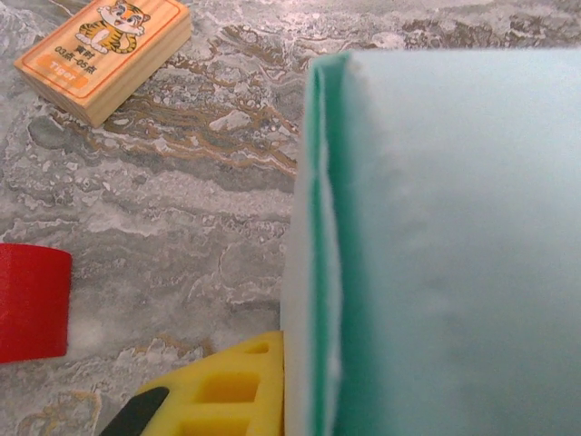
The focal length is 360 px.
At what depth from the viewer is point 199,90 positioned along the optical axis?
147 mm

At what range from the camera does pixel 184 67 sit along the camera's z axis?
149mm

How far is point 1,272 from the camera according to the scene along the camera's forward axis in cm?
9.6

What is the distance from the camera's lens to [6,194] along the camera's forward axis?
11.9 centimetres

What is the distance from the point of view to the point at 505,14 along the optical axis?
0.201 meters

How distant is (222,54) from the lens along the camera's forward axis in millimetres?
155

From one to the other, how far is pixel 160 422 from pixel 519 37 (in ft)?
0.799

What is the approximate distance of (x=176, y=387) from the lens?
64 millimetres

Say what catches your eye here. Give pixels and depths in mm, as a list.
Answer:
- red block (32, 300): 99 mm
- wooden tiger block (104, 54): 128 mm
- marble table (182, 209): 129 mm

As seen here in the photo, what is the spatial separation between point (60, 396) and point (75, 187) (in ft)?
0.220

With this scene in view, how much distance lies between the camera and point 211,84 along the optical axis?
0.149 meters

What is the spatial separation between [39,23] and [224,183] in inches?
4.04

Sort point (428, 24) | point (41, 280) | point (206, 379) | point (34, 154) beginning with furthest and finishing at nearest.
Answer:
point (428, 24)
point (34, 154)
point (41, 280)
point (206, 379)

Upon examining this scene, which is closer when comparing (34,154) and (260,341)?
(260,341)

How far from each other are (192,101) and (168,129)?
0.64 inches

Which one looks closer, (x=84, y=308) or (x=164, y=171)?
(x=84, y=308)

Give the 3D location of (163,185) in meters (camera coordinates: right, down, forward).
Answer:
(-0.048, -0.012, 0.130)

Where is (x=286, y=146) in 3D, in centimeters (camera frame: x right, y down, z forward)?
(-0.3, -2.9, 14.6)
